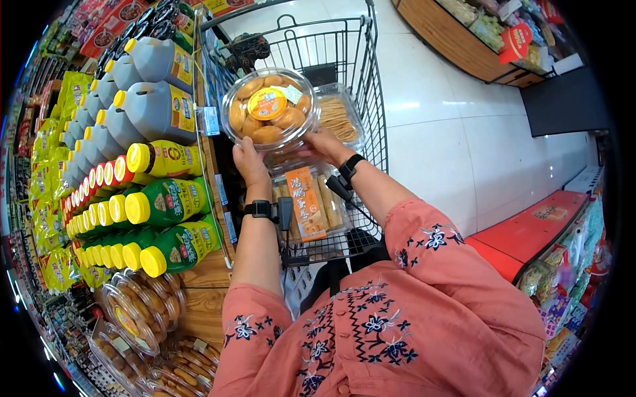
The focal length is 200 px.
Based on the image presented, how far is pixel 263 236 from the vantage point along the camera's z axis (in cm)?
36.9

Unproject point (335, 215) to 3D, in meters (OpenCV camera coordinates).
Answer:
(0.084, 0.055, 0.584)

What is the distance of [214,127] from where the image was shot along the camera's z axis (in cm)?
47.2

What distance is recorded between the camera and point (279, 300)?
324 mm

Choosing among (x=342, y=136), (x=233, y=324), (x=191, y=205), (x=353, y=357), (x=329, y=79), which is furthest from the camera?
(x=329, y=79)

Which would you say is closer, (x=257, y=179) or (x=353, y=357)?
(x=353, y=357)

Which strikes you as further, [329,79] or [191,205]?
[329,79]

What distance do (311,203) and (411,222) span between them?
324mm

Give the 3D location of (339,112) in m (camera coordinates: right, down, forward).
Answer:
(0.104, -0.265, 0.594)

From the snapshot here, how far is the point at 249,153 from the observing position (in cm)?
41.6

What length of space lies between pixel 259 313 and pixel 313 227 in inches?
13.14

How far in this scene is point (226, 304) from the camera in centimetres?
28.7

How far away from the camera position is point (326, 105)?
0.589 meters

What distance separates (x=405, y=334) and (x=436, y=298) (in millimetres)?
54

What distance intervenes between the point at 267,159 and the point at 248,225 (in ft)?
0.920

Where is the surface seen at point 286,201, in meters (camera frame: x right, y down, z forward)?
(-0.040, 0.010, 0.420)

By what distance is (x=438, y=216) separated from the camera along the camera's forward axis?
0.271 meters

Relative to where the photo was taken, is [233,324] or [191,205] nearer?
[233,324]

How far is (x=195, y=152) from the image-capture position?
1.414 feet

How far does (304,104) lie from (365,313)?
1.480ft

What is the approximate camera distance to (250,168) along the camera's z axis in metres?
0.414

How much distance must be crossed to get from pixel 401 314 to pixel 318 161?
1.703 feet

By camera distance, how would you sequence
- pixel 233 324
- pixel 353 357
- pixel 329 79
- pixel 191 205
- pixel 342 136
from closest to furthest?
1. pixel 353 357
2. pixel 233 324
3. pixel 191 205
4. pixel 342 136
5. pixel 329 79
